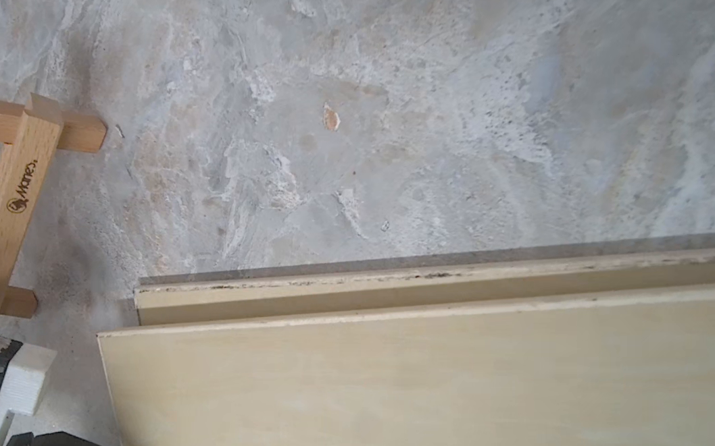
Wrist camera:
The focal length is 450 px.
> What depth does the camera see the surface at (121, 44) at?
About 26.7 centimeters from the camera.
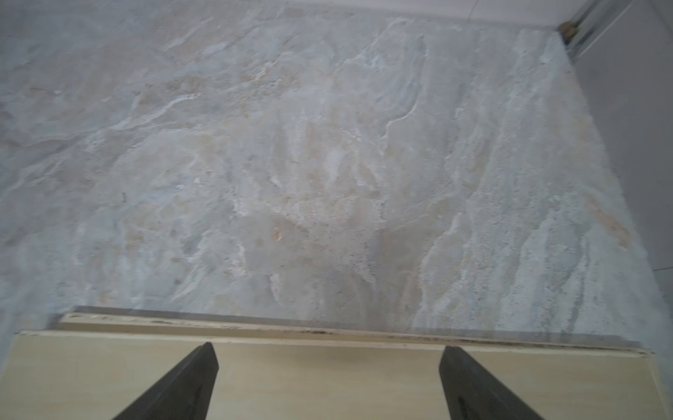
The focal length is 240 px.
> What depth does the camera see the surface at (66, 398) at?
About 16.4 centimeters from the camera.
